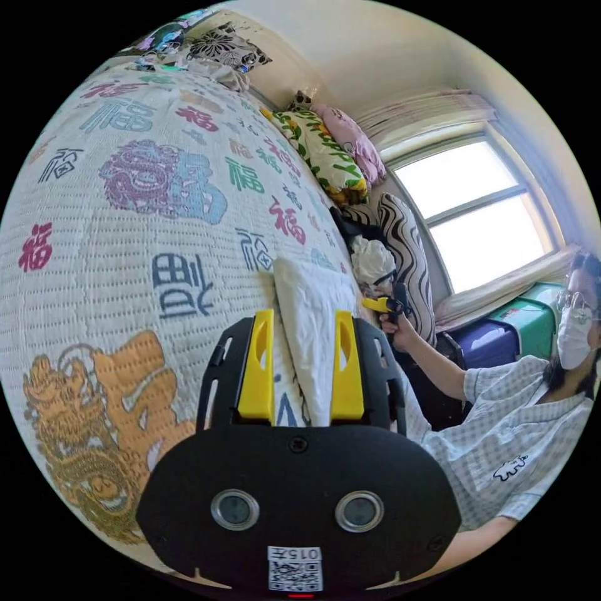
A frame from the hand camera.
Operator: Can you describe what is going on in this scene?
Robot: A black gripper with yellow fingertips is held over a bed with a pale cover decorated with colourful characters and dragon designs. A person wearing a mask and a checked short-sleeved shirt sits to the right, holding another black and yellow device. Behind them are a bright window, some pillows, and purple and green storage boxes.
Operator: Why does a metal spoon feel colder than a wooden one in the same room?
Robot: Metal conducts heat away from your hand faster than wood does.
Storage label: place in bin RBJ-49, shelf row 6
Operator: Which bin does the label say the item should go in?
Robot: The label says it should go in bin RBJ-49.
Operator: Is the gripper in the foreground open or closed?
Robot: Open, around white material
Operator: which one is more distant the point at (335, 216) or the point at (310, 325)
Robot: the point at (335, 216)
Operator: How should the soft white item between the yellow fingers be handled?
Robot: Grip it gently and lift slowly
